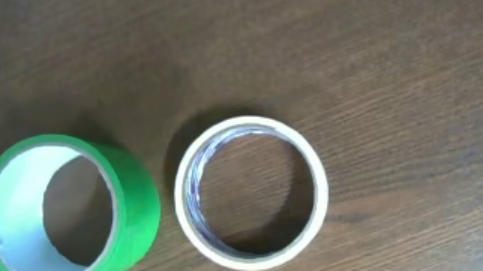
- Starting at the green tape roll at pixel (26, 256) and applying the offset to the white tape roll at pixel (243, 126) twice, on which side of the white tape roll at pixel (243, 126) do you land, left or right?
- right
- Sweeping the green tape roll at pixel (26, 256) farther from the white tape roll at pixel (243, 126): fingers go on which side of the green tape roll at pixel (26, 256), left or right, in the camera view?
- right
